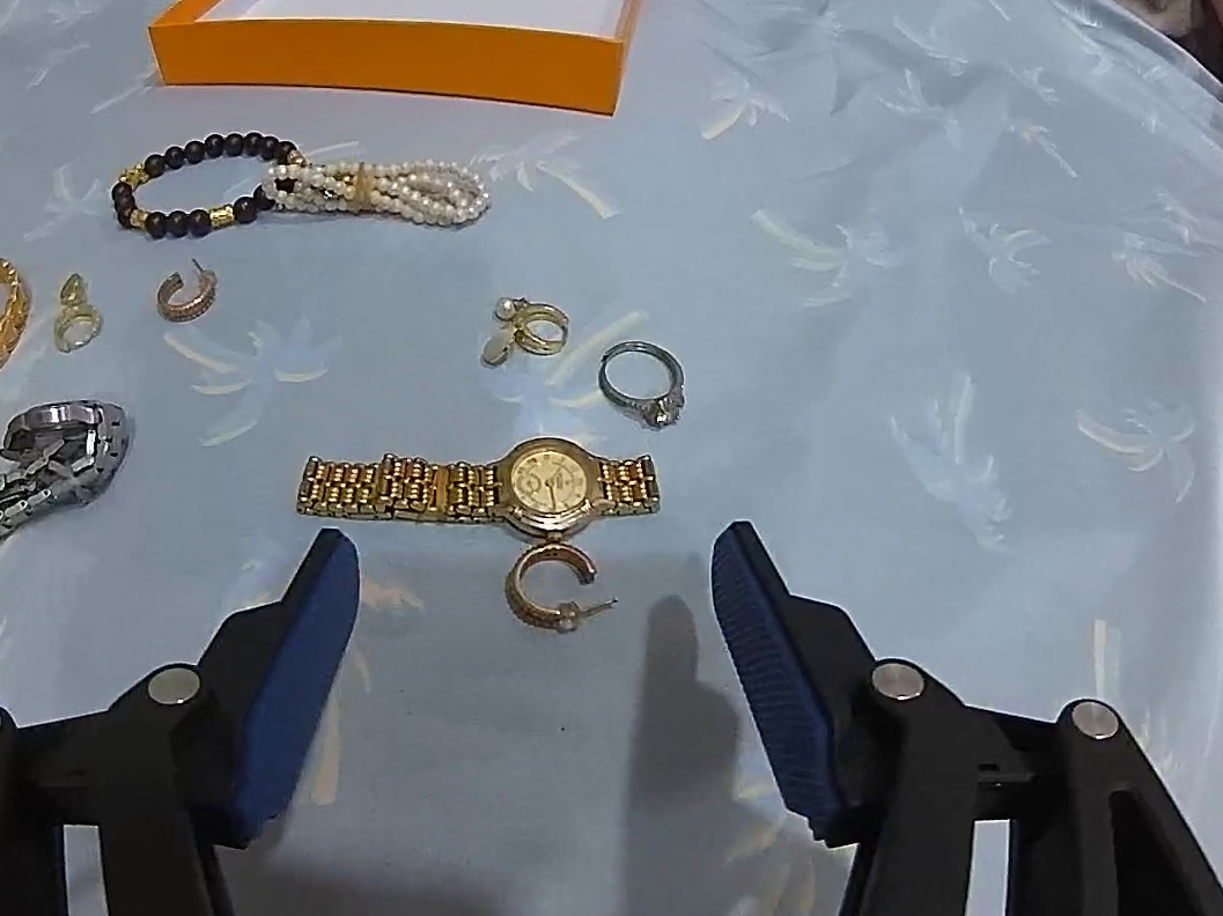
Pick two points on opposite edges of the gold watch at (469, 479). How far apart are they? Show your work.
Physical span ≈ 7.8 cm
Edge pixels: (308, 463), (659, 499)
Apparent span = √((659 - 308)² + (499 - 463)²) = 353 px
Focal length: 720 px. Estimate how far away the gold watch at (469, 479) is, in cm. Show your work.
Depth = focal length × physical span / apparent span = 720 × 7.8 / 353 = 15.9 cm
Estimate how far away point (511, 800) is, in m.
0.112
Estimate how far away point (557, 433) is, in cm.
16.5
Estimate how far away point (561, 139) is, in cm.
24.6
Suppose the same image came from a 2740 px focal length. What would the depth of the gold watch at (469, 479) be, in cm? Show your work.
Depth = focal length × physical span / apparent span = 2740 × 7.8 / 353 = 60.5 cm
